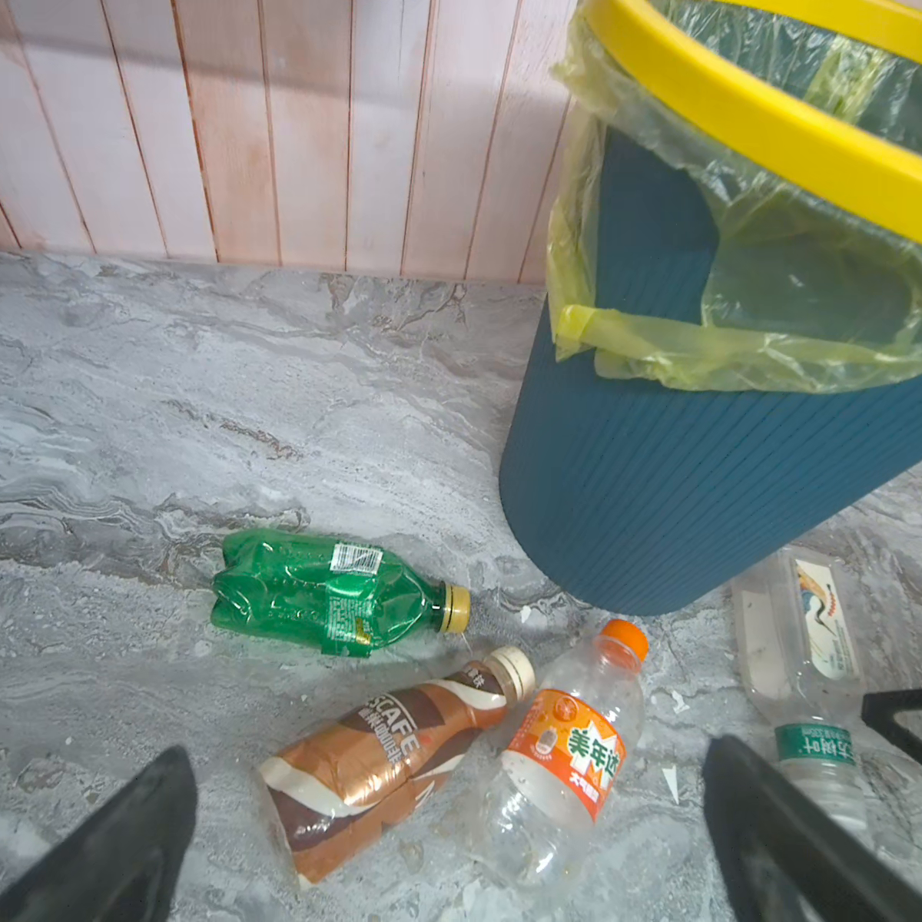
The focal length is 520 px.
Query: Which side of the bin located at 666,472 is the brown bottle located at 349,782 on in the image, left or right?
Result: Left.
Query: How should the gripper move sideways to get away from the green bottle located at 328,593: to the left or to the right?
Result: Right.
Query: Up or down: which image direction moves the gripper away from the brown bottle located at 349,782?
Result: Up.
